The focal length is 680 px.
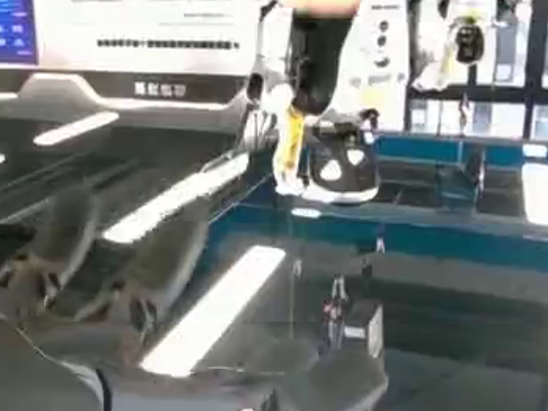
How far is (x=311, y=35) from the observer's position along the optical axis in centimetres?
191.8

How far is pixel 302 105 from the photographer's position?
1.944 m

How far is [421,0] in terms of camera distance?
2060 mm

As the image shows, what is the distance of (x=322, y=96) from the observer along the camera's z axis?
1.927 m

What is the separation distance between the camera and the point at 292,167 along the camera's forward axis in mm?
2114

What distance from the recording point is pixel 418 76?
212.5 cm

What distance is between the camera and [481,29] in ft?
13.291

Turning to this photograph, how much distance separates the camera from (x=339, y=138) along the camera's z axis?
6.905 ft
